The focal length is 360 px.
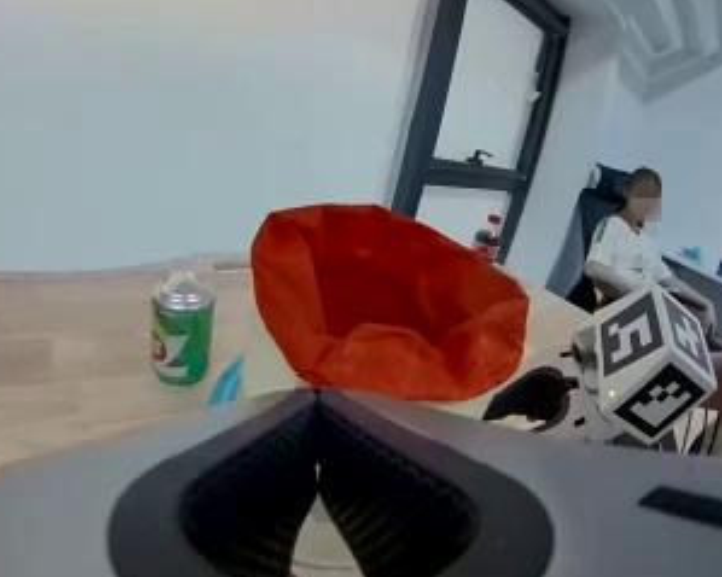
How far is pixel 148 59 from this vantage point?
25.17 inches

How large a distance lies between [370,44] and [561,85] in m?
1.199

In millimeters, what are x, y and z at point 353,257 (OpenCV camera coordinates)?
(-6, -26, 307)

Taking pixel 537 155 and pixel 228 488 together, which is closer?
pixel 228 488

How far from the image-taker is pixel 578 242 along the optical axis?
1.742m

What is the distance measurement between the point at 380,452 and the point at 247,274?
1.966 ft

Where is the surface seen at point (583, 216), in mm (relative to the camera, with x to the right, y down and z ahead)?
(1112, -320, 1686)

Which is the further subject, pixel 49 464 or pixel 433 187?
pixel 433 187

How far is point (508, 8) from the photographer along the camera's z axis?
4.039 feet

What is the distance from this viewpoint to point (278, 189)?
40.67 inches

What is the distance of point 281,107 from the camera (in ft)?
2.963

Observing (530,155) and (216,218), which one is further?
(530,155)

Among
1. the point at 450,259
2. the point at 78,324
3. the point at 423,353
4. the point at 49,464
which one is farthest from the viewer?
the point at 78,324

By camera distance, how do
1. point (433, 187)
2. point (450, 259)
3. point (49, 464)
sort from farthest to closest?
point (433, 187) > point (450, 259) > point (49, 464)

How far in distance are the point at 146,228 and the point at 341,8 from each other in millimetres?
838

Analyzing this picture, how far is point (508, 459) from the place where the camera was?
0.078 m

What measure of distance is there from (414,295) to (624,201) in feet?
6.267

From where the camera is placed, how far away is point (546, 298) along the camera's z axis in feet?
2.861

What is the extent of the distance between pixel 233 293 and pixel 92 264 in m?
0.537

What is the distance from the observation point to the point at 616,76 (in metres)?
1.464

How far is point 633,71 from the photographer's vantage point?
162.9cm

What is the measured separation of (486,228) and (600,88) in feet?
4.464

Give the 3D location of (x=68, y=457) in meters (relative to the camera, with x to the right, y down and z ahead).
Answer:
(-0.064, 0.042, 0.066)
